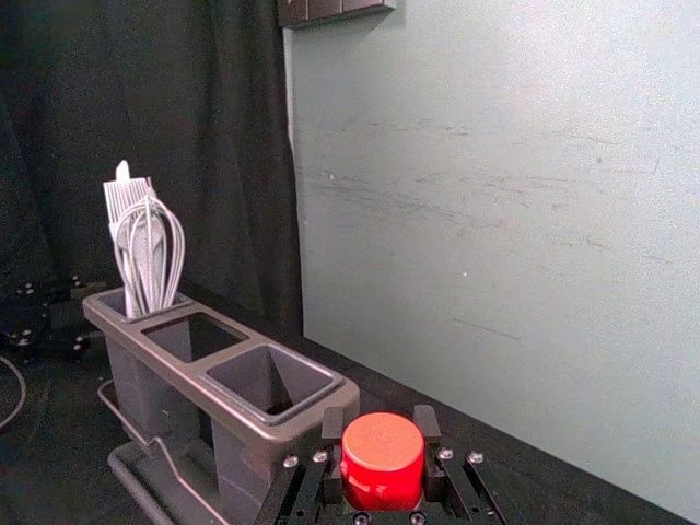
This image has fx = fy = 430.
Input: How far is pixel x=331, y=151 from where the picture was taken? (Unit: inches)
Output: about 34.7 inches
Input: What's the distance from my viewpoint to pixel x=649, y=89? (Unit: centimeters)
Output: about 51.9 centimeters
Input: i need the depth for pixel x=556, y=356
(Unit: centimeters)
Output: about 67.2 centimeters
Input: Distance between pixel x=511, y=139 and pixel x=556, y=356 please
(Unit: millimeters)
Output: about 342 millimeters
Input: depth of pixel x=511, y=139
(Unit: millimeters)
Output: about 640 millimeters
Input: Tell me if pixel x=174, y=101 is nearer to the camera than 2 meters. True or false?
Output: true
